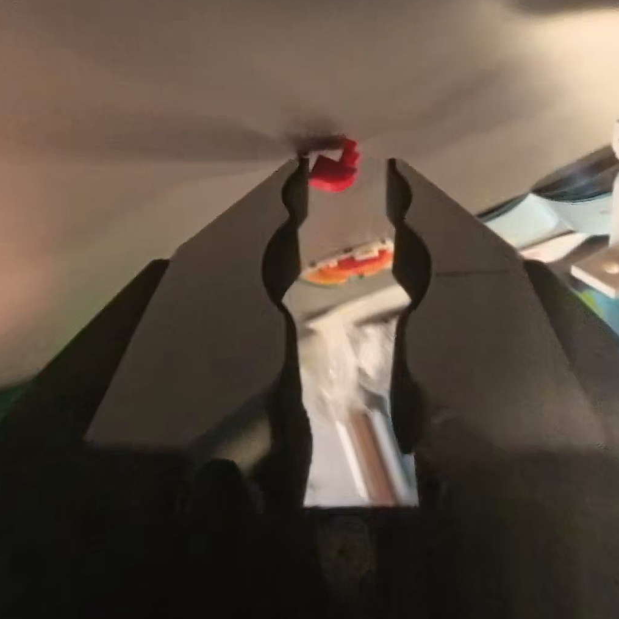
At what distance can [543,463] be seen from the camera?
65 millimetres

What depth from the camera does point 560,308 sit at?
0.270 feet

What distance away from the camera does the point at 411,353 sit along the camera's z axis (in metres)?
0.078

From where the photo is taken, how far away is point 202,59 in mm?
93

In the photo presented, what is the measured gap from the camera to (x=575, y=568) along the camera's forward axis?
0.174ft

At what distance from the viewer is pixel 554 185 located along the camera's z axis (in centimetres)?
28.8

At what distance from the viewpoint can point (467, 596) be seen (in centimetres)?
5.2

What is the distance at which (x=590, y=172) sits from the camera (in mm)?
278

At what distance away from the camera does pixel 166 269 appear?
9.6 cm

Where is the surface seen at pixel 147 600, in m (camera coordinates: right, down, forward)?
(-0.015, 0.026, 0.055)
